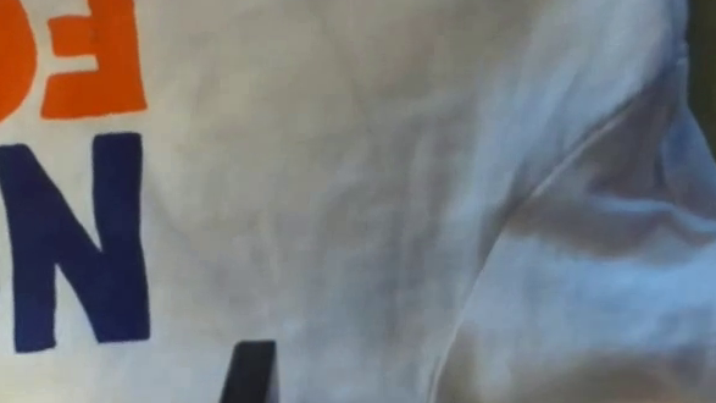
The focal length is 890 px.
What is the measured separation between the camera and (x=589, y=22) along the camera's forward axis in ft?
0.616

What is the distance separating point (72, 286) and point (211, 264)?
30mm

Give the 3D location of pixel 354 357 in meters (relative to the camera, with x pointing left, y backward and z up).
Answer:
(0.001, -0.192, -0.034)

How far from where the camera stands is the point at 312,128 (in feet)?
0.624

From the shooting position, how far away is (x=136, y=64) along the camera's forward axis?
0.619 feet

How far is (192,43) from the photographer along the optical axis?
7.43 inches

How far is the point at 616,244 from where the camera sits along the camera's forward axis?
190 mm

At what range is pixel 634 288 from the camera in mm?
188

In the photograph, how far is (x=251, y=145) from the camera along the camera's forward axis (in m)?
0.190

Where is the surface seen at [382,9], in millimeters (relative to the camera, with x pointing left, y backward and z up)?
(-5, -189, 39)

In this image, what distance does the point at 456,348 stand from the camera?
192mm

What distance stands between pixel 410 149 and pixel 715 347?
0.251 feet

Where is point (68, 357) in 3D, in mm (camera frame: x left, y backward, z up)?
(63, -193, -34)

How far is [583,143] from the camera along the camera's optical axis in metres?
0.190

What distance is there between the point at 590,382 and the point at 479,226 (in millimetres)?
42

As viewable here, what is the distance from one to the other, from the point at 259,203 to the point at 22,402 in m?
0.068

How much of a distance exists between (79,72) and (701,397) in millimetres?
148

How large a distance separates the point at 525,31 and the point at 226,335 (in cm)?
9.0
